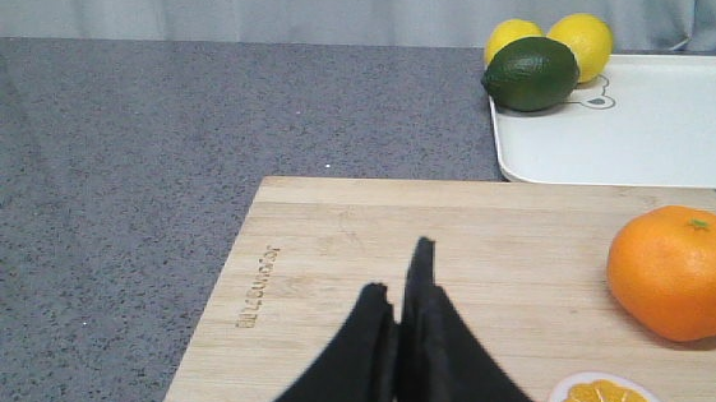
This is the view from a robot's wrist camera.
Operator: closer to camera: the cutting board seen at [520, 246] or the green fruit seen at [531, 74]?
Robot: The cutting board
Operator: Edge to edge, how wide is the green fruit seen at [531, 74] in millimeters? Roughly is fine.
Robot: 82 mm
Operator: What is the direct line distance between the cutting board seen at [520, 246] and the green fruit seen at [531, 74] in millimeters? Roughly is fine.
Robot: 210 mm
